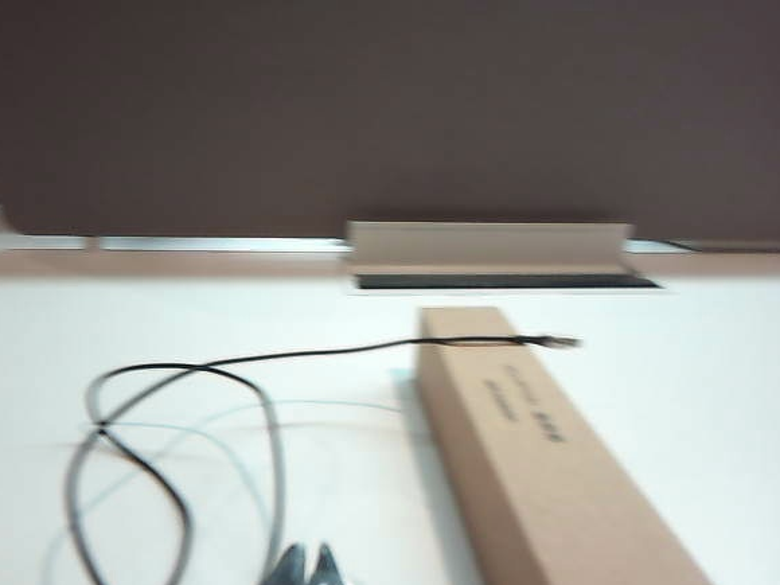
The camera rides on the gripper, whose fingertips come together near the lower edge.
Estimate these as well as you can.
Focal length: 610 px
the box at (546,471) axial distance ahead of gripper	163 millimetres
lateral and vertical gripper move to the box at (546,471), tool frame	Right by 94 millimetres, down by 129 millimetres
